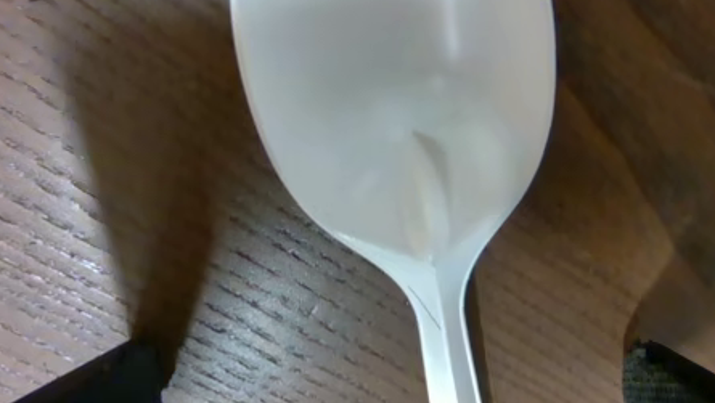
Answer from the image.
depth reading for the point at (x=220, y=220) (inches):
3.3
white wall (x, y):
White wall not found.
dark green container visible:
0.
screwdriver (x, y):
No screwdriver visible.
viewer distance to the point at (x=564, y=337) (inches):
3.8
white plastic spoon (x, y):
(x=399, y=105)
